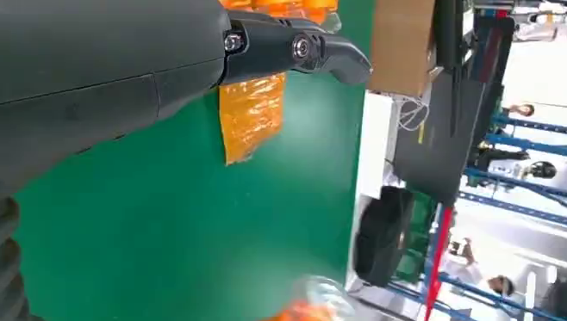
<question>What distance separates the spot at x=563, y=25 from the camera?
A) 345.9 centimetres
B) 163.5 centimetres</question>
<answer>A</answer>
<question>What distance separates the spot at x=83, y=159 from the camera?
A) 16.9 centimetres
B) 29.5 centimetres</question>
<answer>B</answer>
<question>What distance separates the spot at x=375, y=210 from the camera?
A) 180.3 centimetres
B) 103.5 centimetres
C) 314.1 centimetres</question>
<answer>B</answer>
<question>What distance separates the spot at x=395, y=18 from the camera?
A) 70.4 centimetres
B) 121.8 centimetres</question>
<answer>A</answer>
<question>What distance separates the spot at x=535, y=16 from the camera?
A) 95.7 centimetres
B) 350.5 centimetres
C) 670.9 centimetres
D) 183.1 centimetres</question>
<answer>B</answer>
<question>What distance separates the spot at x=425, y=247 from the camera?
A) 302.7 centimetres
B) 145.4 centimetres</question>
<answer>A</answer>
